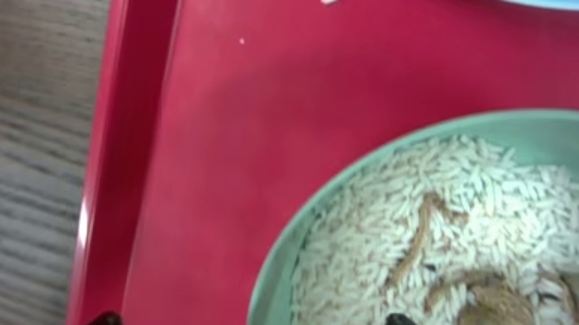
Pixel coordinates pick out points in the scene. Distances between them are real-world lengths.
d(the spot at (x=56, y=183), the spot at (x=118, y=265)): 1.4 inches.
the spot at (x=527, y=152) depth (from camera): 5.5 inches.
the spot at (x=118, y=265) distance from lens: 6.6 inches.
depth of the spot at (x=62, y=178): 6.5 inches.
